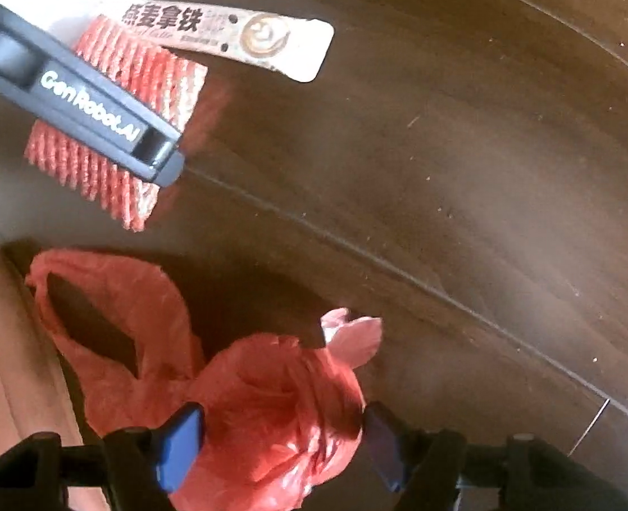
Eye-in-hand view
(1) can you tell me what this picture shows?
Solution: a gripper is around a crumpled red plastic bag on a dark wooden surface, with a ridged red wrapper and a white packet near the top left.
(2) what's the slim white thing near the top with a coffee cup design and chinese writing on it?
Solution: a latte drink packet
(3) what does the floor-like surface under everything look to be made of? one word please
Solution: wood
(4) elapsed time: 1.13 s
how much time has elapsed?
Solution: 1.13 seconds have elapsed.
(5) Taking 30 centimetres as the threshold, is the red bag near 272,414 beyond it from the camera?
Solution: Nope
